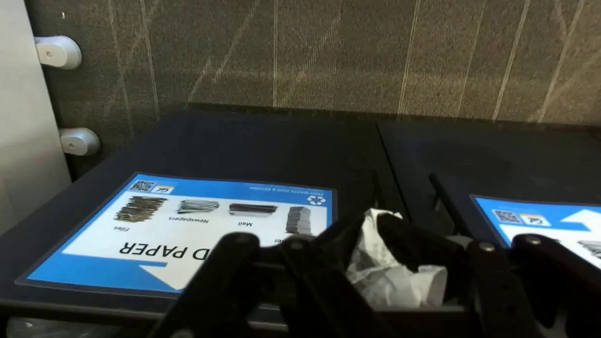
Of the spot at <106, 173> and the spot at <465, 229>, which has the smaller depth?
(A) the spot at <106, 173>
(B) the spot at <465, 229>
B
Does the camera see the spot at <67, 77> from a shorter distance than the spot at <497, 154>?
(A) Yes
(B) No
B
How far away from the viewer does the spot at <48, 9> sit?
(A) 437cm
(B) 85cm
(C) 253cm
(D) 147cm
B
the depth at the spot at <277, 162>?
(A) 59cm
(B) 14cm
(C) 29cm
A
What distance is the spot at <171, 125> from the camera at?
(A) 74cm
(B) 34cm
A
